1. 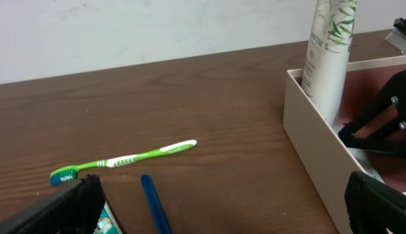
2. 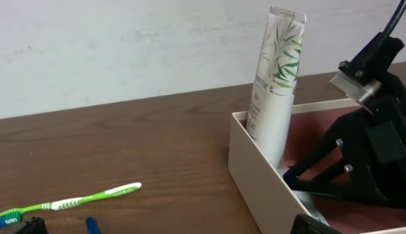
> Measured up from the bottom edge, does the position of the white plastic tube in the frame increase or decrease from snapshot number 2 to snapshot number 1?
increase
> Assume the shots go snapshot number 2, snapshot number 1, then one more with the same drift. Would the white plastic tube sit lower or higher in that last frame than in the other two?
higher
